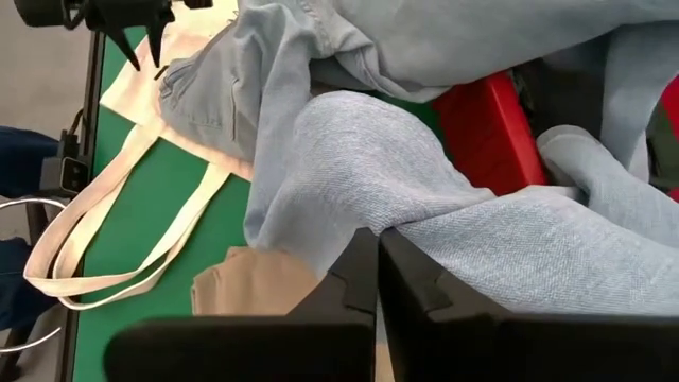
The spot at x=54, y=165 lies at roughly 41.8 cm from the camera.
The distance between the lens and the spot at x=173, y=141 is 48.0 cm.
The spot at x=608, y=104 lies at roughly 28.9 cm from the camera.
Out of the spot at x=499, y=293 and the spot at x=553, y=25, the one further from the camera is the spot at x=553, y=25.
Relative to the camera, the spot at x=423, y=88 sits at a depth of 34.8 cm.
